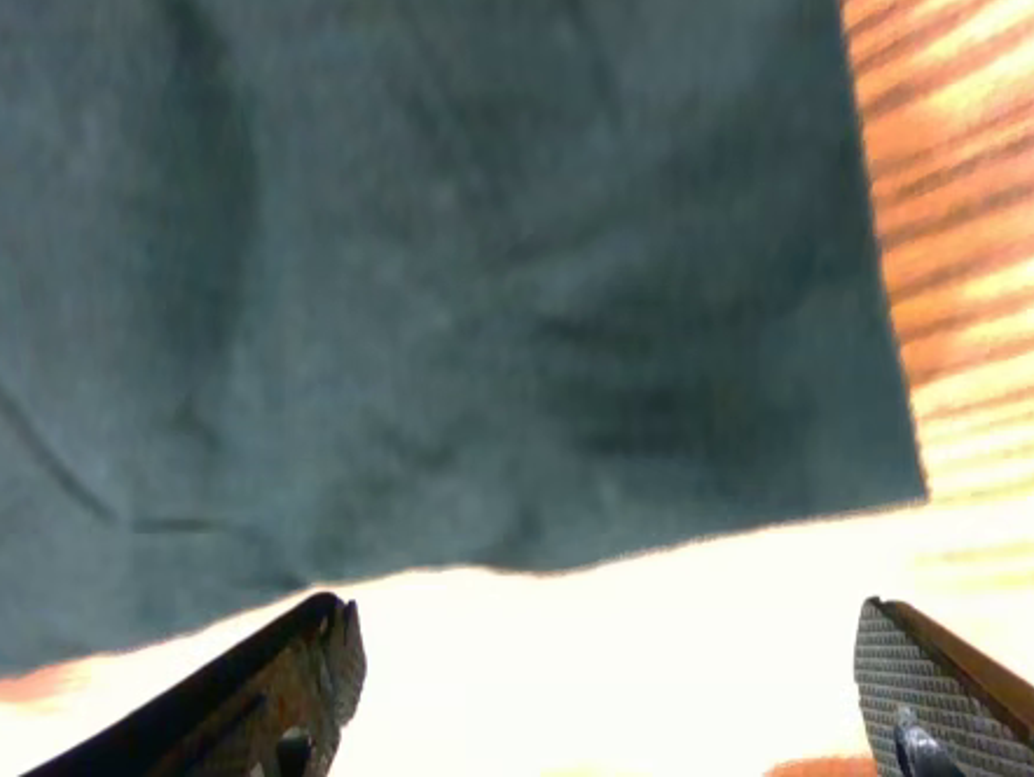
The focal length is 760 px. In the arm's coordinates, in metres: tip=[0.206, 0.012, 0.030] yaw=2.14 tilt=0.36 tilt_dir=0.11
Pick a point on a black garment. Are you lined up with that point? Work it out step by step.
Black garment: at (373, 277)
Spot straight below the gripper: (652, 387)
Offset right in the image ≈ -0.047 m
Offset up in the image ≈ 0.016 m
Image right, in the arm's axes = (cos(yaw), sin(yaw)) = (cos(2.14), sin(2.14)) = (-0.539, 0.842)
Image up, in the arm's axes = (-sin(yaw), cos(yaw)) = (-0.842, -0.539)
Move = offset right * image right + offset up * image up = -0.047 * (-0.539, 0.842) + 0.016 * (-0.842, -0.539) = (0.012, -0.048) m
New position = tip + move = (0.206, 0.012) + (0.012, -0.048) = (0.218, -0.036) m
Distance to move = sqrt(0.012^2 + (-0.048)^2) = 0.049 m
Lined up (within 0.02 m)? 0.049 >= 0.02, so no
